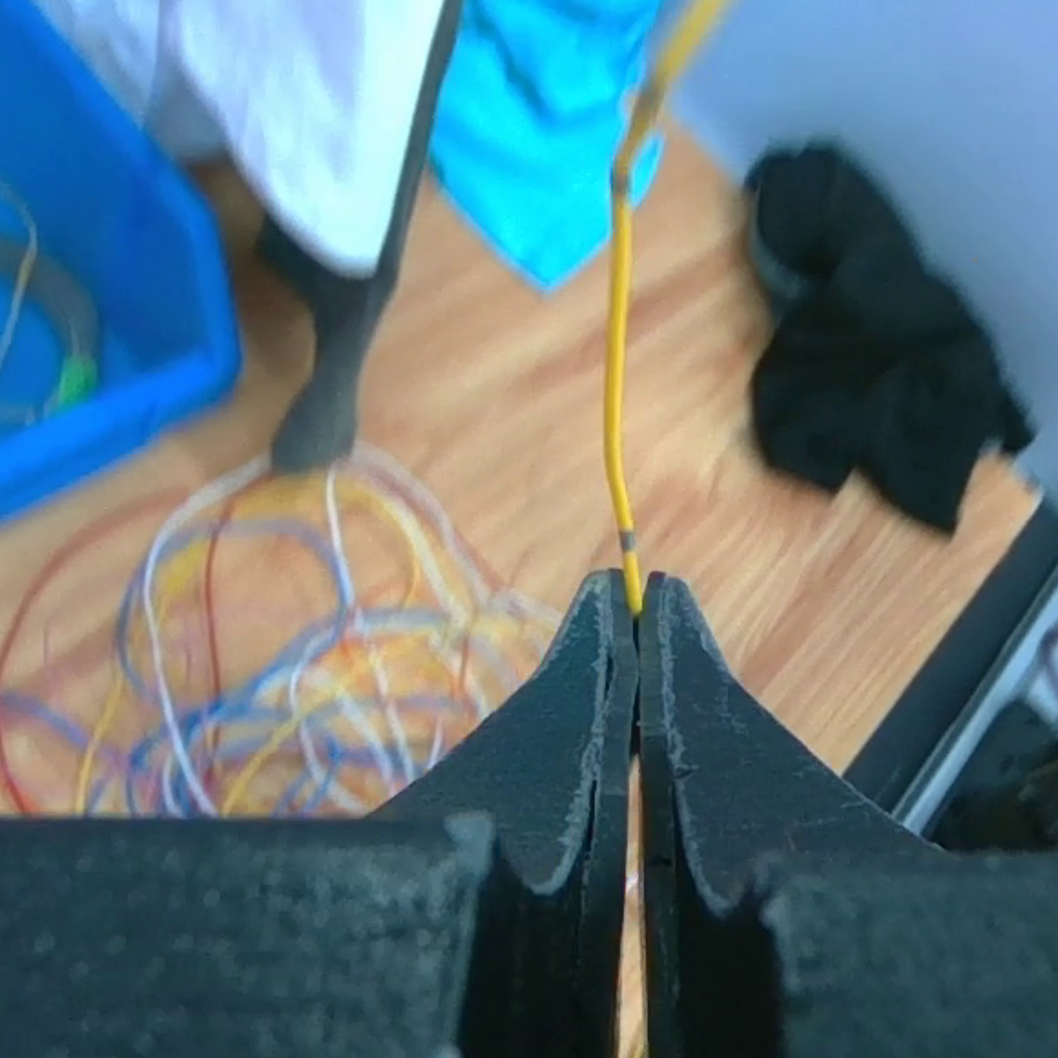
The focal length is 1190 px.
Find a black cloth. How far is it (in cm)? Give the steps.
Position in the image: (883, 398)
Opposite edges: (752, 228), (958, 507)
Size in the image = sqrt((958 - 752)**2 + (507 - 228)**2) = 347 px
True size ~ 21.3 cm
Distance from the camera = focal length * true size / size in the image = 1190 * 21.3 / 347 = 73.0 cm
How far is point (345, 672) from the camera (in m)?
0.504
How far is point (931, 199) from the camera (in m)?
0.767
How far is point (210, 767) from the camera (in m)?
0.459
